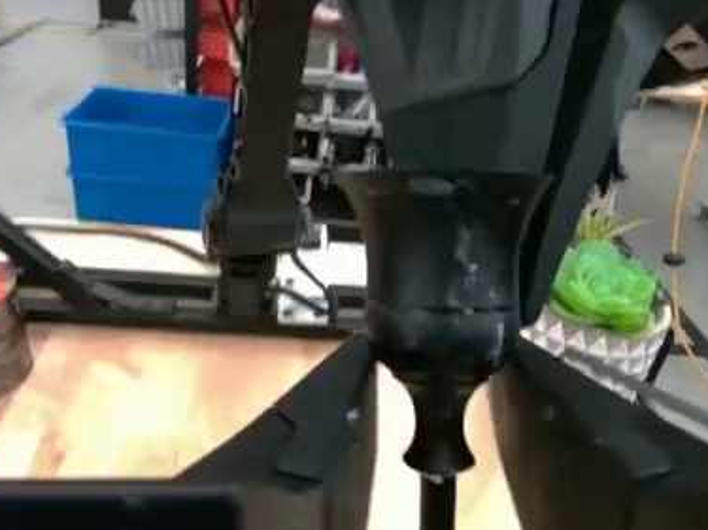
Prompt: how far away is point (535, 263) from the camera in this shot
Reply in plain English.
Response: Somewhere near 100 millimeters.

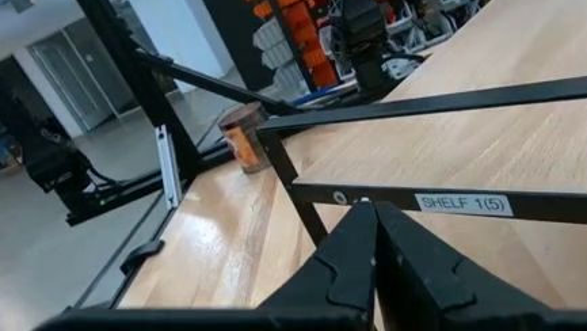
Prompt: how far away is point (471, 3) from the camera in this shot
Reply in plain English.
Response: Somewhere near 2371 millimeters.

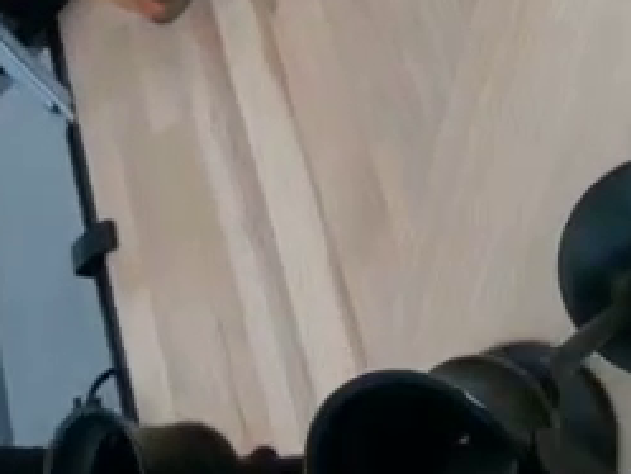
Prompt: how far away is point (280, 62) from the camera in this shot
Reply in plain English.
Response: Somewhere near 622 millimeters.

